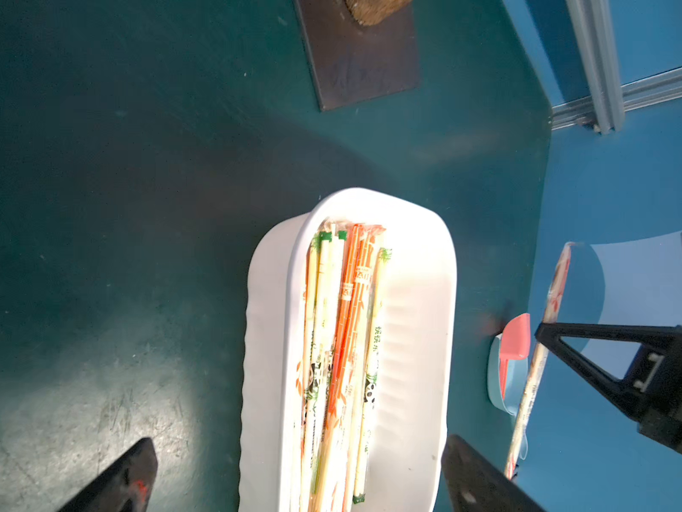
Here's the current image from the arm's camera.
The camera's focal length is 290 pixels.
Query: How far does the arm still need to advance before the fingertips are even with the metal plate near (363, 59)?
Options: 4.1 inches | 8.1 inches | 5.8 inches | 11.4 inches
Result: 8.1 inches
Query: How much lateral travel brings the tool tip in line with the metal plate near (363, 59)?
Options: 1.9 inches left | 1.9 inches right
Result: 1.9 inches right
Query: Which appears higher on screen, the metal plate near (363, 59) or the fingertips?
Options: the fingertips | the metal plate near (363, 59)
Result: the metal plate near (363, 59)
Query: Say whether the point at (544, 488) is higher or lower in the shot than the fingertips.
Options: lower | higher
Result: lower
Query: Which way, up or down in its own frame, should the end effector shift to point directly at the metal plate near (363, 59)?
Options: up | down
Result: up
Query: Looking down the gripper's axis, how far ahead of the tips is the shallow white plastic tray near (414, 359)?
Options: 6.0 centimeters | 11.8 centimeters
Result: 11.8 centimeters
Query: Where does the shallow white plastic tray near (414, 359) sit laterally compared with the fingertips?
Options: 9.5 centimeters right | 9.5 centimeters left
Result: 9.5 centimeters right
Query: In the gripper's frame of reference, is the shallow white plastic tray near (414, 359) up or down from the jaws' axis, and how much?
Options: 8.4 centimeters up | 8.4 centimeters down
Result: 8.4 centimeters down
